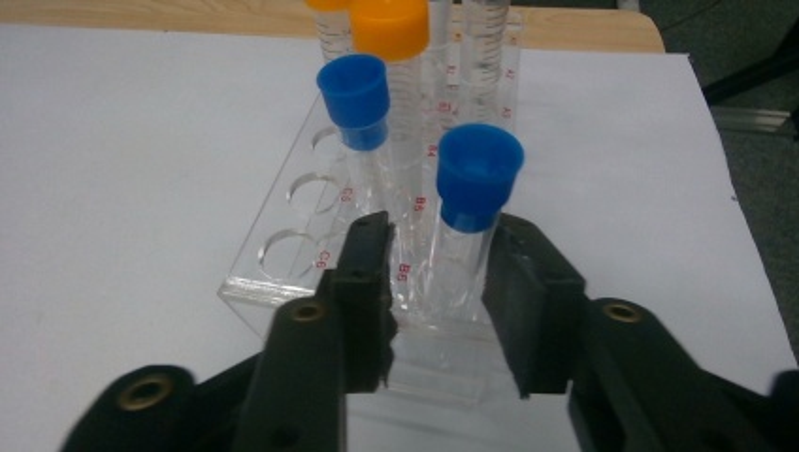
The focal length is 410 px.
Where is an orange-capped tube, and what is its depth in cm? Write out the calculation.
Location: (392, 36)
Edges: (351, 31), (428, 31)
Apparent size = 428 - 351 = 77 px
Real size ≈ 2.0 cm
Depth = focal length * real size / apparent size = 410 * 2.0 / 77 = 10.6 cm
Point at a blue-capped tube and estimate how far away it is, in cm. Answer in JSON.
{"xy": [466, 217], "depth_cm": 7.9}
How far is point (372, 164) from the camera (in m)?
0.113
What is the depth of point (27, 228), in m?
0.228
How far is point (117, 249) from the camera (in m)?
0.215
